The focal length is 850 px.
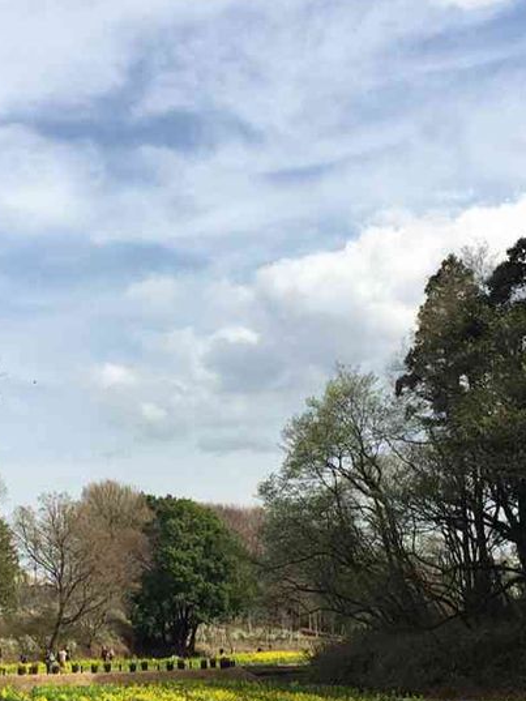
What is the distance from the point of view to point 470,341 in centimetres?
2739

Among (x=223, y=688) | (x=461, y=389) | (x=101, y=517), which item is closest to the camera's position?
(x=223, y=688)

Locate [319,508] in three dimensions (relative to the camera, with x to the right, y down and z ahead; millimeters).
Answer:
(1953, 5514, 29263)

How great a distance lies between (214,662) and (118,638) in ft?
58.6

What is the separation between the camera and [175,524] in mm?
51286

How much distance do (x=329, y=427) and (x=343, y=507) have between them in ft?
9.28

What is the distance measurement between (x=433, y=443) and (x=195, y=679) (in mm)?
10911

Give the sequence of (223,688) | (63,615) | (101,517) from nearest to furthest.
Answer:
(223,688) < (63,615) < (101,517)

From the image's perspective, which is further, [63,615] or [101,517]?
[101,517]

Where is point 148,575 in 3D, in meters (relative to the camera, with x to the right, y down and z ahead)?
(-7.01, 13.71, 50.69)

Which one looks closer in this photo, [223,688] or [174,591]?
[223,688]

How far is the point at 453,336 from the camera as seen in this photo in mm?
28388

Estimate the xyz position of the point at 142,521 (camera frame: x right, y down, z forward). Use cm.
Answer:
(-865, 1235, 6029)

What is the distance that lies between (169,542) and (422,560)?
2483 centimetres

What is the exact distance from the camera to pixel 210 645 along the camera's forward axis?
55.1m

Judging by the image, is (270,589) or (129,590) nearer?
(270,589)

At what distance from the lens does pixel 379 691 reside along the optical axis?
23.5 metres

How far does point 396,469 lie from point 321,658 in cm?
698

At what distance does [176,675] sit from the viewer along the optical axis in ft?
95.3

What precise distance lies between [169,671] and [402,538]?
34.1 feet

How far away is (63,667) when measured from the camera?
3280 cm

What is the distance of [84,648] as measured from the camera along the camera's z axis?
4921cm

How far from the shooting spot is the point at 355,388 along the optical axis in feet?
97.4
